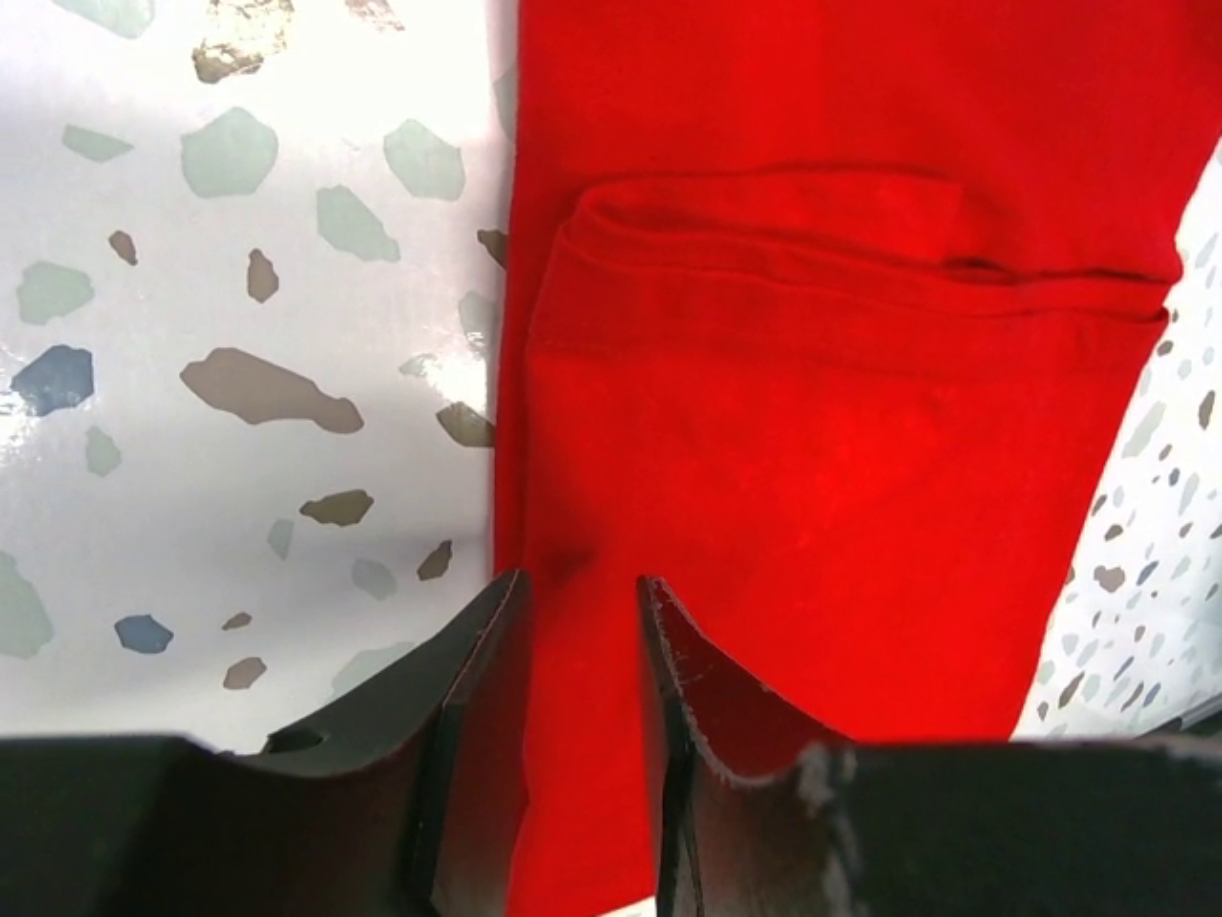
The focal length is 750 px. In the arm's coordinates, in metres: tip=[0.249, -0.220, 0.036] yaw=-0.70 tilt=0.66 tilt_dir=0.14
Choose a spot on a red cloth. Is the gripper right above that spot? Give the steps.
Red cloth: pixel (846, 266)
Where the gripper would land: (548, 551)
Error right in the picture ~ 0.077 m
Error up in the picture ~ 0.057 m
Picture right, in the arm's axes = (cos(yaw), sin(yaw)) = (cos(-0.70), sin(-0.70)) = (0.765, -0.644)
Picture up, in the arm's axes = (-sin(yaw), cos(yaw)) = (0.644, 0.765)
Move = error right * picture right + error up * picture up = 0.077 * (0.765, -0.644) + 0.057 * (0.644, 0.765) = (0.096, -0.006) m
Target = tip + move = (0.249, -0.220) + (0.096, -0.006) = (0.345, -0.226) m
Distance to move = sqrt(0.096**2 + (-0.006)**2) = 0.096 m
Lined up (within 0.02 m)? 0.096 >= 0.02, so no
